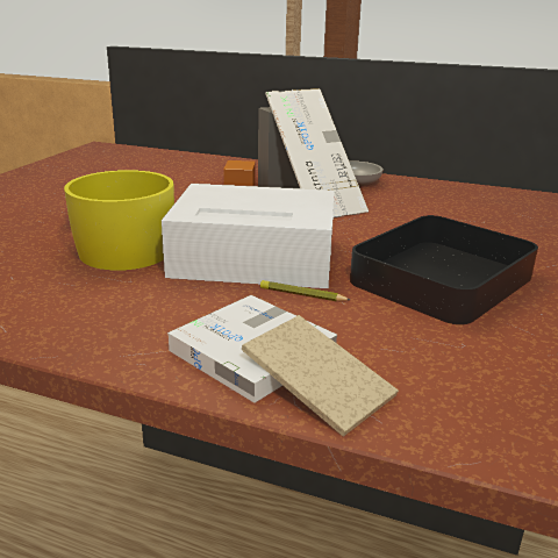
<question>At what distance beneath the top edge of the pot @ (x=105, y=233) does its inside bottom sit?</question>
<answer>Roughly 3.1 in.</answer>
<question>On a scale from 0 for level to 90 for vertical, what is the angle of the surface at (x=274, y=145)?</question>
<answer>Roughly 90°.</answer>
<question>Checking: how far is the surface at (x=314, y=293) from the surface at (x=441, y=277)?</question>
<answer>Roughly 5.9 in.</answer>
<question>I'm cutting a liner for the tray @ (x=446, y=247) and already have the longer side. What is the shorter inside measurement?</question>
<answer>Roughly 5.4 in.</answer>
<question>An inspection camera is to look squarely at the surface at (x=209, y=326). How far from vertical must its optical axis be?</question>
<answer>Roughly 0°.</answer>
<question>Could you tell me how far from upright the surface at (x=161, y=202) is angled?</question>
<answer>Roughly 1°.</answer>
